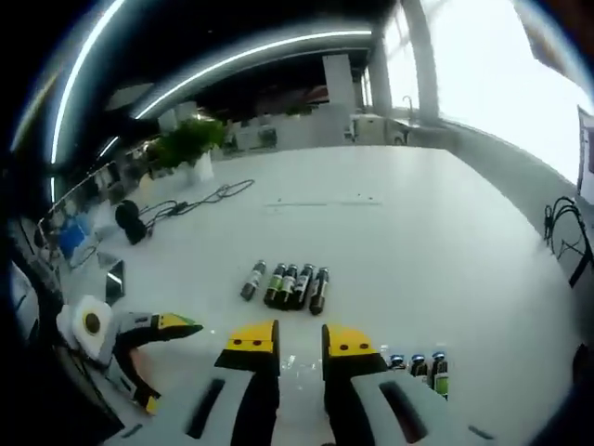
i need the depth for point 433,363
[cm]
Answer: It's about 13.1 cm away.
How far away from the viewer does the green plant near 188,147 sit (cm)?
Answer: Its depth is about 64.9 cm.
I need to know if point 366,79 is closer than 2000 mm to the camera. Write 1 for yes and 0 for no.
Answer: 0
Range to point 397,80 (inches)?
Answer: 89.6 in.
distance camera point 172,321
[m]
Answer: Point 172,321 sits about 0.154 m away.
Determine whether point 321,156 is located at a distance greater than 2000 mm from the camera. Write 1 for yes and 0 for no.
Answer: 0
